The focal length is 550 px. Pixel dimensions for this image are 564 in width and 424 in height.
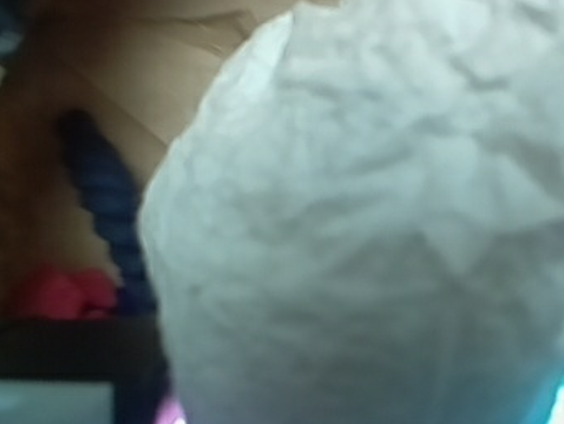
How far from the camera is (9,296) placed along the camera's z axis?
0.599 feet

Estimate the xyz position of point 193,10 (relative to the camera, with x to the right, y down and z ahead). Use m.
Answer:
(-0.032, -0.070, 0.190)

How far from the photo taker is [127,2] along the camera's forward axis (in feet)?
0.629

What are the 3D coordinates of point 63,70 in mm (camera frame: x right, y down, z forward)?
(-78, -50, 197)

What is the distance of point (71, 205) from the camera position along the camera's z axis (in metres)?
0.194

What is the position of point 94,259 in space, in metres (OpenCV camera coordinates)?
(-0.063, 0.016, 0.192)

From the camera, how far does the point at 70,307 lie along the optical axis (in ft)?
0.577

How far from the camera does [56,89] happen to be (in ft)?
0.647

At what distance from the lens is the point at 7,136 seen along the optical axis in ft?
0.646

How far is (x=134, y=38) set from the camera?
0.194 meters

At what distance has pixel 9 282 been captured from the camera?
19.0 centimetres

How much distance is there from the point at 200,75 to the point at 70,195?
61 mm

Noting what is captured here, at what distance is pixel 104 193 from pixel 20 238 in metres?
0.042

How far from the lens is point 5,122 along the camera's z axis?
197 mm
